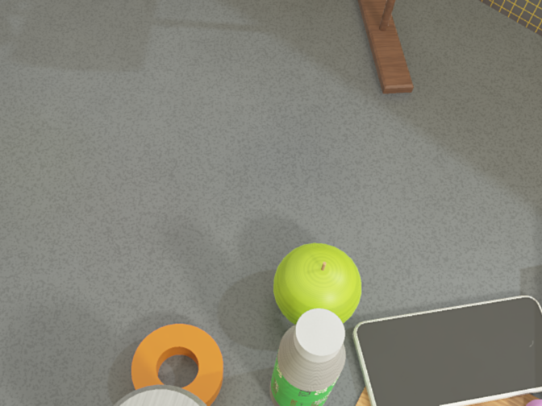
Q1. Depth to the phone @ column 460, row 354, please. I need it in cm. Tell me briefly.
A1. Around 53.2 centimetres.

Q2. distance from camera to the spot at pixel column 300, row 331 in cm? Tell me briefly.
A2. 40.9 centimetres.

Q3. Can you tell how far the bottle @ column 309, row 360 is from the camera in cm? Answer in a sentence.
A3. It's 41.6 centimetres away.

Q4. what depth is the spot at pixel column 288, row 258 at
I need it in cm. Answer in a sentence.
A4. I'd estimate 51.9 centimetres.

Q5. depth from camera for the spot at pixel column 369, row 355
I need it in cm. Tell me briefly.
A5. 52.6 centimetres from the camera.

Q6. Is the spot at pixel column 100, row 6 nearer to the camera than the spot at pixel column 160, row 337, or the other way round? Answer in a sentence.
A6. The spot at pixel column 160, row 337 sits closer.

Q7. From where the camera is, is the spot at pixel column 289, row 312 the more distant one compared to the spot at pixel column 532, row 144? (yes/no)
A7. No.

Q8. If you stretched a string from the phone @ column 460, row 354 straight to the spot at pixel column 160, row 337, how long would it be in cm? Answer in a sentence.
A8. I get 23.5 centimetres.

